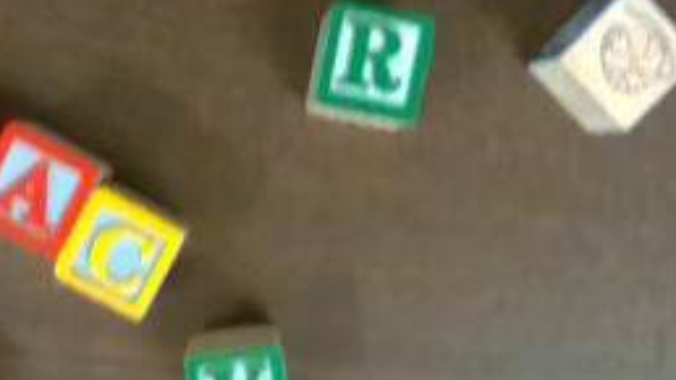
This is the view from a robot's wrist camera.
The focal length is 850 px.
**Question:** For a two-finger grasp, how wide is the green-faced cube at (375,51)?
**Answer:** 32 mm

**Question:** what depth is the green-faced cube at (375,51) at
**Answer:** 244 mm

